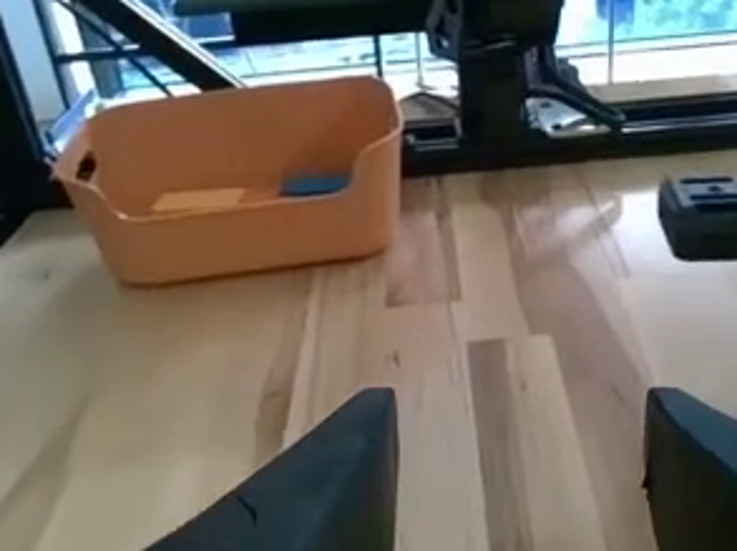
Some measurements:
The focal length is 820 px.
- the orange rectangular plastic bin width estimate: 189 millimeters
